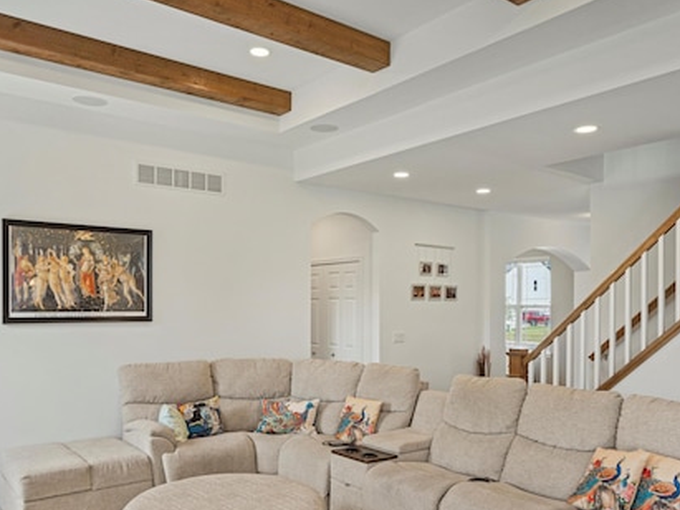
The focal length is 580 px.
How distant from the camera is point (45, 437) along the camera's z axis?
4294mm

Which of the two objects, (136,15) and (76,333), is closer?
(136,15)

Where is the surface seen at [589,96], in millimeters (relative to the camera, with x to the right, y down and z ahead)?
(1421, -888, 3390)

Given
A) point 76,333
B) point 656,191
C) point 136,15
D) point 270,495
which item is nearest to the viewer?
point 270,495

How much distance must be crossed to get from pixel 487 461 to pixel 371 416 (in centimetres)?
106

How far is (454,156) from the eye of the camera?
15.9 feet

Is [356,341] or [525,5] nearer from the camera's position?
[525,5]

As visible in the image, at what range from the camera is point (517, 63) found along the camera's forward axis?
11.7ft

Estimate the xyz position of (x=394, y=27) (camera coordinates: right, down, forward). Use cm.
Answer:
(33, -135, 365)

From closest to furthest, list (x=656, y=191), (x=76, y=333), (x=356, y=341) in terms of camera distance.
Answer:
1. (x=76, y=333)
2. (x=656, y=191)
3. (x=356, y=341)

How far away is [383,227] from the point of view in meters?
6.69

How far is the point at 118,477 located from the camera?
12.3 ft

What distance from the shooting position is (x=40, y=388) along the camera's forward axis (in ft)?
14.1

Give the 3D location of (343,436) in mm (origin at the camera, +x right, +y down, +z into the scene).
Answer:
(26, 1322, 4156)

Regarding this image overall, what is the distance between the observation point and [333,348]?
7260 mm

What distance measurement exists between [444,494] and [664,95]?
2547 mm

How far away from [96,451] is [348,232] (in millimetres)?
4031

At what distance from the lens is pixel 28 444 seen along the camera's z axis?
420 cm

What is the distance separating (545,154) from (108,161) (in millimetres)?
3514

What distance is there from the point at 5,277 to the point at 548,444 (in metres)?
3.80

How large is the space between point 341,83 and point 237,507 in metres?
2.96

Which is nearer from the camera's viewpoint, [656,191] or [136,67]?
[136,67]

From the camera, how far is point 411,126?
14.8ft
